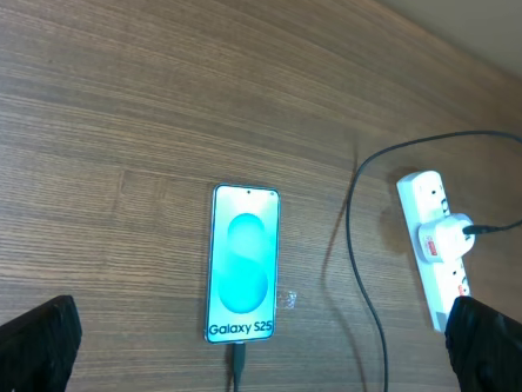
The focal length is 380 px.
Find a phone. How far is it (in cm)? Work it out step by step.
Pixel: (241, 291)
Edge pixels: (239, 341), (248, 186)
Span in the image = √((248 - 239)² + (341 - 186)²) = 155 px
Real span ≈ 14.6 cm
Depth = focal length × real span / span in the image = 380 × 14.6 / 155 = 35.8 cm
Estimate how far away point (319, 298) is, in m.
0.412
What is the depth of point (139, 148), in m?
0.338
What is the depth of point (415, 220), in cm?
47.3
